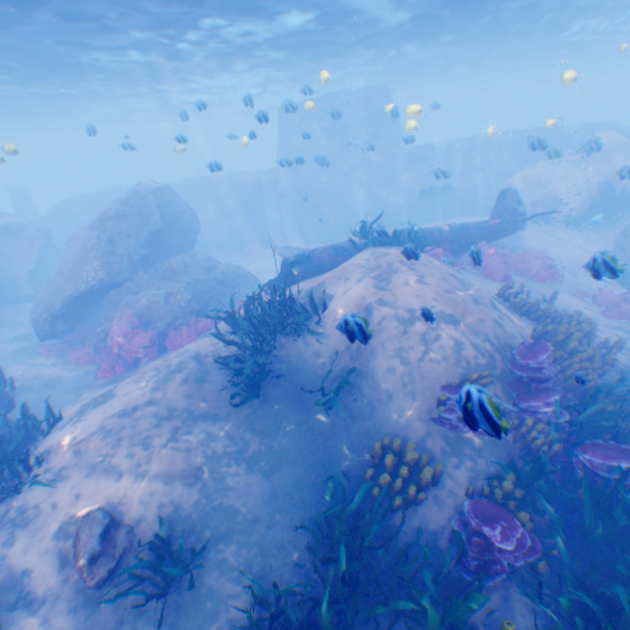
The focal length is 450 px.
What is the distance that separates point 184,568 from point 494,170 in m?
32.8

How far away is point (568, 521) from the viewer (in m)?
7.67

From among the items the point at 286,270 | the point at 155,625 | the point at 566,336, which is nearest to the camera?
the point at 155,625

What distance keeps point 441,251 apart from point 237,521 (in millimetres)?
11304

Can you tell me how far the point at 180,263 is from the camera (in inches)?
759

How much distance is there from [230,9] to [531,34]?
22.4 metres

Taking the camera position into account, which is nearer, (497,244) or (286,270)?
(286,270)

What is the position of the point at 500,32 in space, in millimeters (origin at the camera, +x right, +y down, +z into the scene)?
(11787, -18108, 28635)

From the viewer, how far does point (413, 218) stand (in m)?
33.4

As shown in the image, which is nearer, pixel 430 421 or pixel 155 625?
pixel 155 625

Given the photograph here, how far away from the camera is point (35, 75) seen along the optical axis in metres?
24.8

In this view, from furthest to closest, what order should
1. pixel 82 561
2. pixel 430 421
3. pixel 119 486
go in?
pixel 430 421, pixel 119 486, pixel 82 561

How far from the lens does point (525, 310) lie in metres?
13.1

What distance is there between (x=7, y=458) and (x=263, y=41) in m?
23.6

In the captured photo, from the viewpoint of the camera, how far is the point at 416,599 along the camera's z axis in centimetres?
630

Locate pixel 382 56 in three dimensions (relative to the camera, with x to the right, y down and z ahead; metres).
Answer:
(4.76, -18.50, 31.53)

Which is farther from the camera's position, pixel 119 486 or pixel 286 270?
pixel 286 270

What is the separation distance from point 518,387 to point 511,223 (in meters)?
11.1

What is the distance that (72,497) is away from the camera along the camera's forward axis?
8102 mm

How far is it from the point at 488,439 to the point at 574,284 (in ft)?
40.1

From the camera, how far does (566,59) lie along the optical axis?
42.8 metres

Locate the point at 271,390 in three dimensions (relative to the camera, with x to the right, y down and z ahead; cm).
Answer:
(-97, 162, 982)

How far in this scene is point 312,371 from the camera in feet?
32.7
